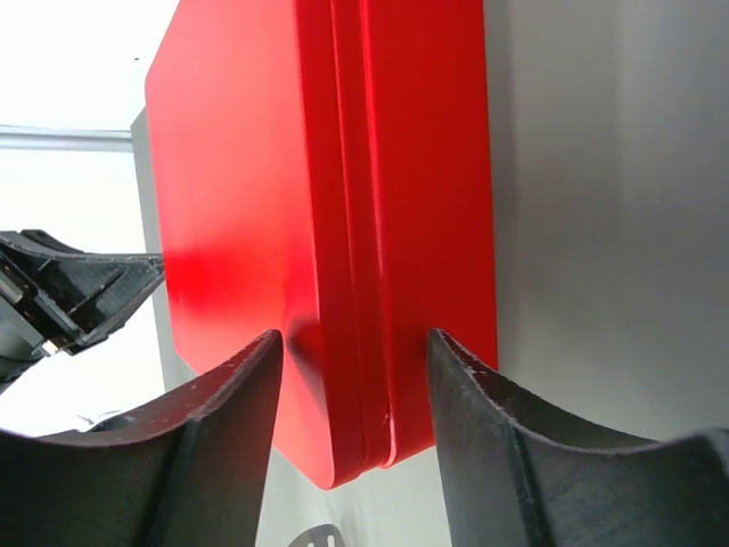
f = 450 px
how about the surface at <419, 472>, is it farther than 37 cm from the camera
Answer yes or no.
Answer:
No.
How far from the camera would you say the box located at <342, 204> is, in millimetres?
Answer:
Approximately 130 mm.
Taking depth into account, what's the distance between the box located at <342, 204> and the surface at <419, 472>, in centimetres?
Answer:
Approximately 15.2 cm.
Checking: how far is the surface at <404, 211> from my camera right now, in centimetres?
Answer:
Approximately 13.5 cm.
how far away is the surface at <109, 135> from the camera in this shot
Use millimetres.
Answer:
Approximately 721 mm.
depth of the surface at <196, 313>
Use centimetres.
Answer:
Approximately 26.1 cm.
